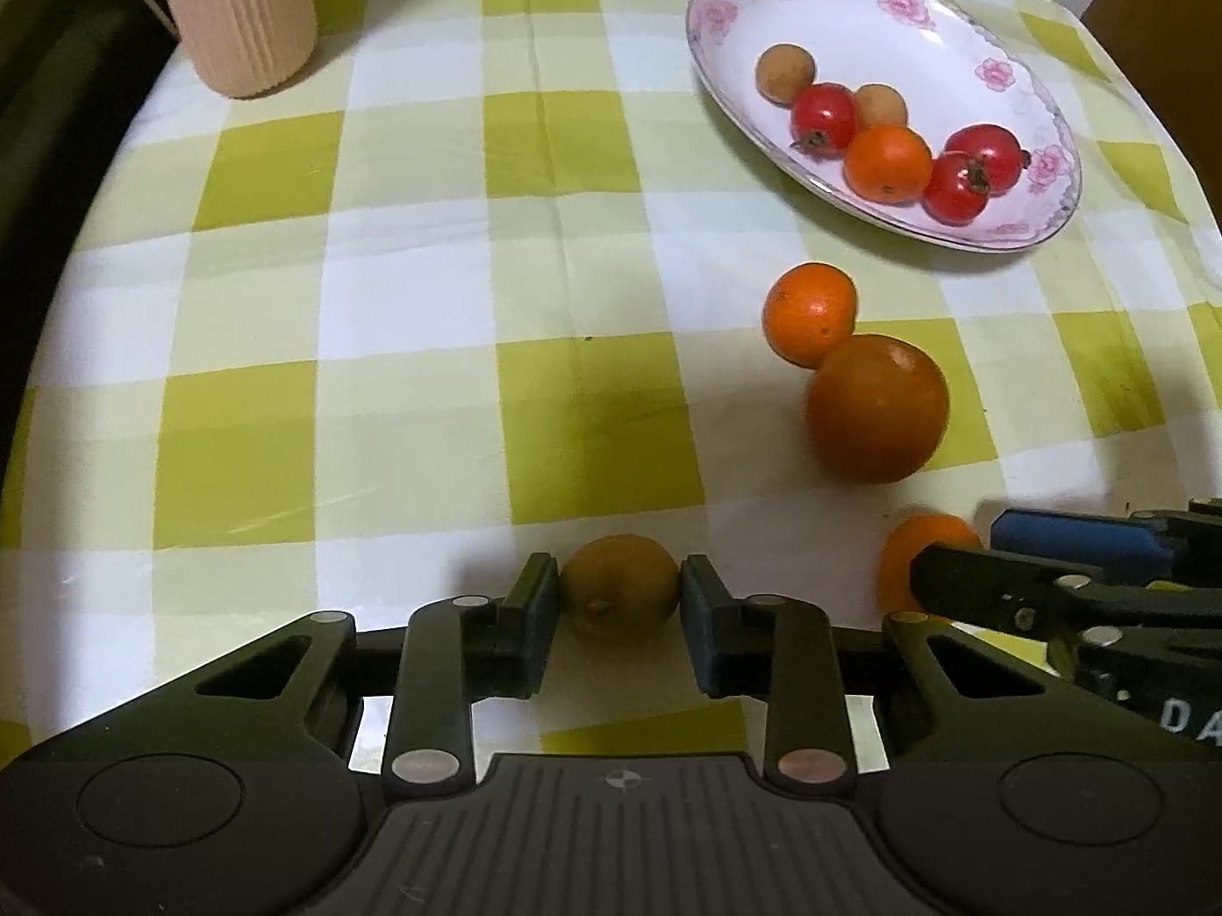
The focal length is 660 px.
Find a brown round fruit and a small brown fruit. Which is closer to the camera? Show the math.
Brown round fruit: at (875, 400), depth ~ 16.9 cm
Small brown fruit: at (782, 71), depth ~ 22.2 cm
Compare the depths: 16.9 < 22.2
Answer: brown round fruit
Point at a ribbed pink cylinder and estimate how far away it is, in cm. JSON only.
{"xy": [241, 19], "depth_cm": 18.1}
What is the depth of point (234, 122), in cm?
21.5
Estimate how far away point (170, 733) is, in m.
0.06
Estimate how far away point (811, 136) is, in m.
0.22
